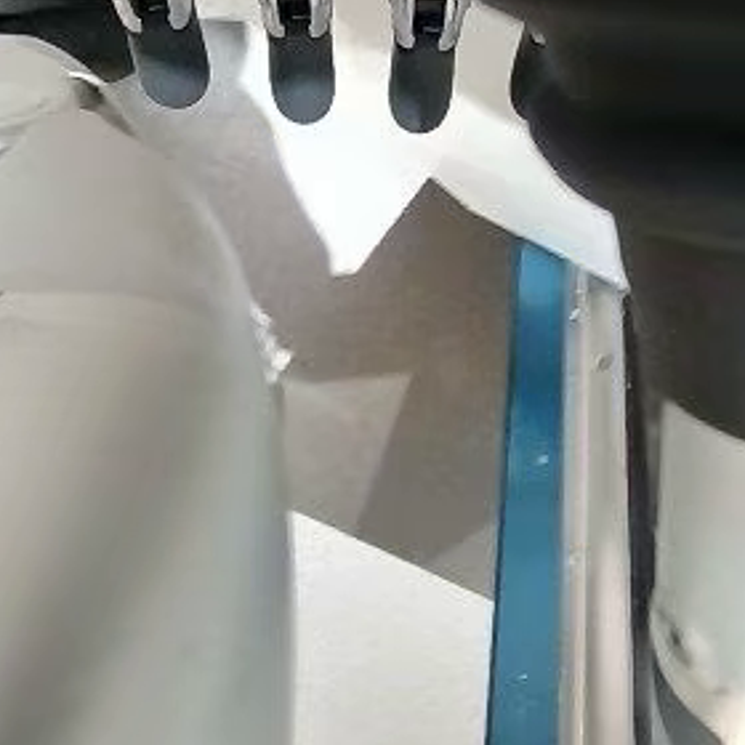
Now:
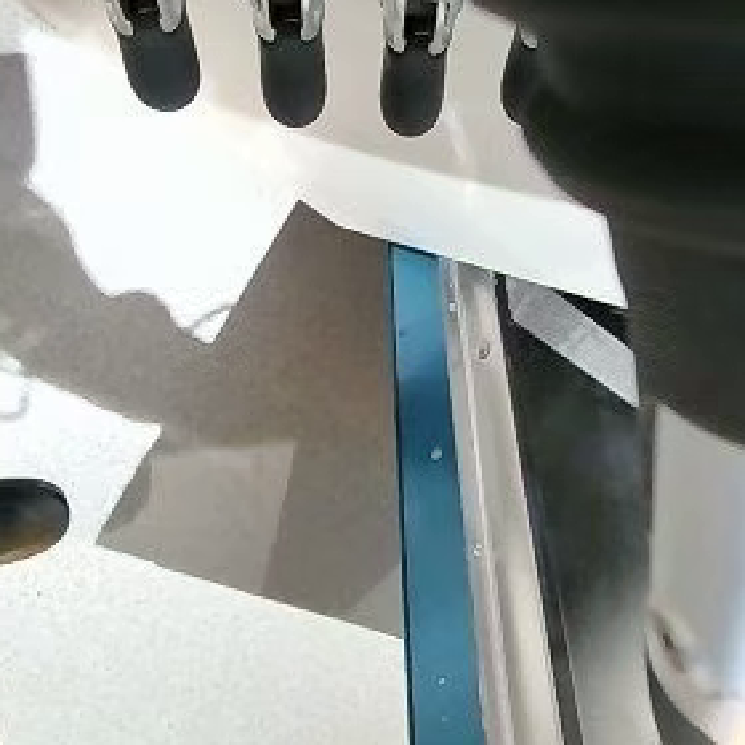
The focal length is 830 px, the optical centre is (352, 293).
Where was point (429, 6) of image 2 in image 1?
on the gripper
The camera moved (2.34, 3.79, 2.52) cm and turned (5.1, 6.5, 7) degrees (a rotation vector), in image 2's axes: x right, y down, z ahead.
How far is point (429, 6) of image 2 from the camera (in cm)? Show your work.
Same point in image 1: it moves with the camera, so can't triangulate
Depth ~ 16.0 cm
